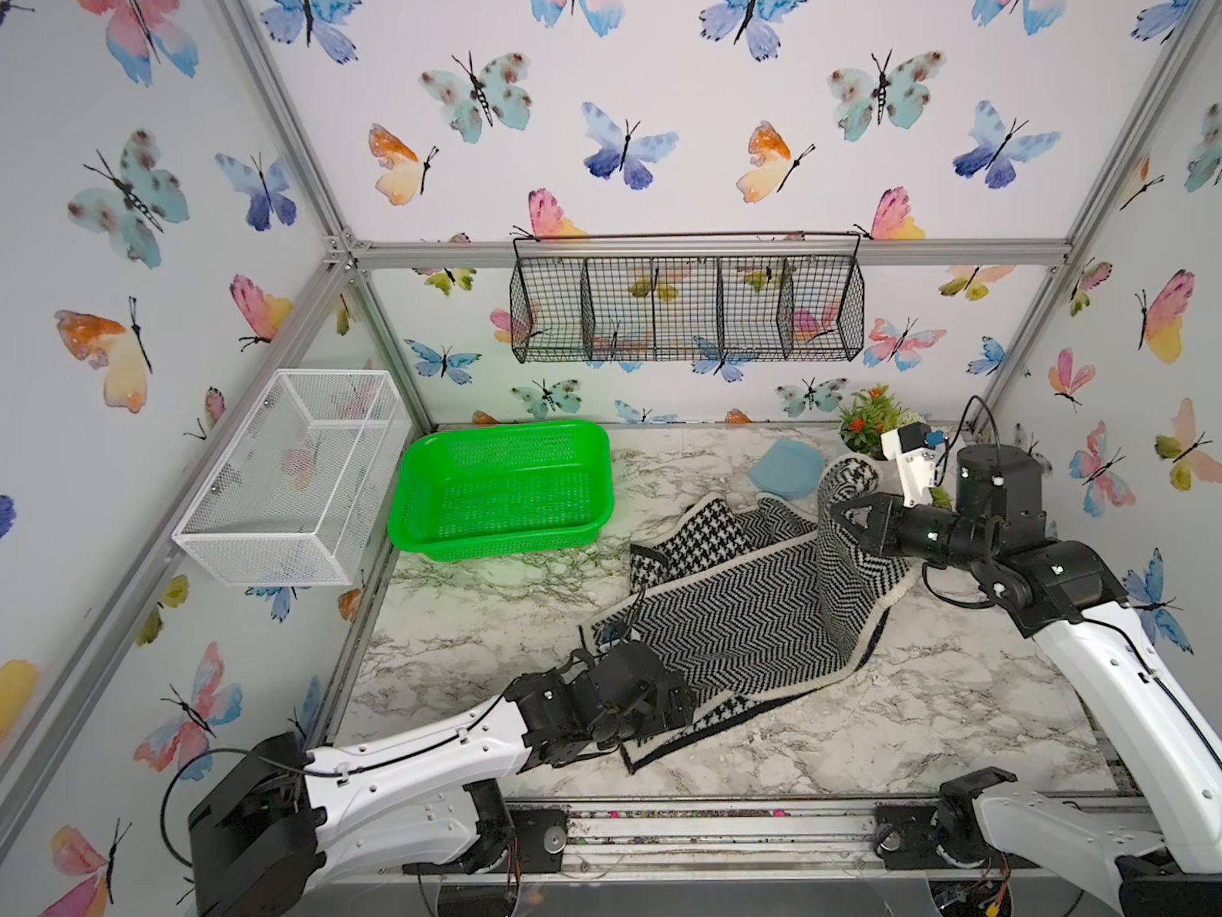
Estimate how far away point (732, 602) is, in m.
0.918
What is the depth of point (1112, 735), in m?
0.450
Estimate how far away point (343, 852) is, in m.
0.490
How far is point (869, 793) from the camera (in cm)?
80.0
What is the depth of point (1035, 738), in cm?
84.0
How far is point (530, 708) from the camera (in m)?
0.576
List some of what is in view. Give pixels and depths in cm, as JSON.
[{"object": "white wire mesh basket", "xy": [307, 466], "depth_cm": 77.9}, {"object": "green plastic basket", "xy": [467, 492], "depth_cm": 112.3}]
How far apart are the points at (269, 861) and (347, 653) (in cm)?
63.2
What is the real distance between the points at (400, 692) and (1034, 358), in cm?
125.0
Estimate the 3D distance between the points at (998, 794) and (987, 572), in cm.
30.0
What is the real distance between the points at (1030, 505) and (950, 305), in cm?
64.8
